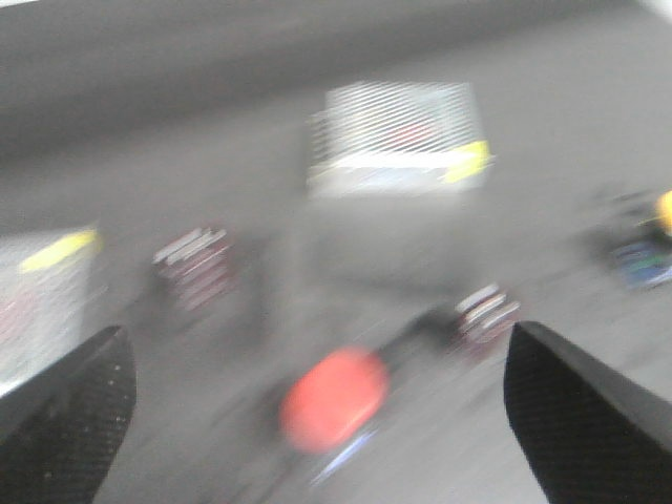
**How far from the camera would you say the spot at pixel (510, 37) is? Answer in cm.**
63.0 centimeters.

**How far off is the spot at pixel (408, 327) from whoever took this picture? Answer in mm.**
377 millimeters.

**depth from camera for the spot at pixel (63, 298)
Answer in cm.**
34.6 centimeters.

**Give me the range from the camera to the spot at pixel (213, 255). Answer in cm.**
41.3 centimeters.

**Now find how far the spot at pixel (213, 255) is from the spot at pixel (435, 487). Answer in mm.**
227 millimeters.

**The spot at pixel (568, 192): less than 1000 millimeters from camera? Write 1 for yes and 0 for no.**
1

